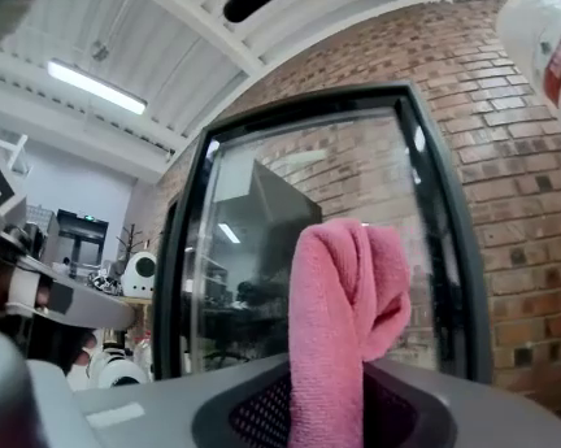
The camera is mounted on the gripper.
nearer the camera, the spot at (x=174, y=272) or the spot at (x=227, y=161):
The spot at (x=174, y=272)
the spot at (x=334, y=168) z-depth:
25.6 cm
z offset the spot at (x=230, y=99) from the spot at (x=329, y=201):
154.0 cm
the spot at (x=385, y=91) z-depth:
23.4 cm
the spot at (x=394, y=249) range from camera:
9.2 cm
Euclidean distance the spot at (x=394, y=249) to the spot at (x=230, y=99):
213.6 cm
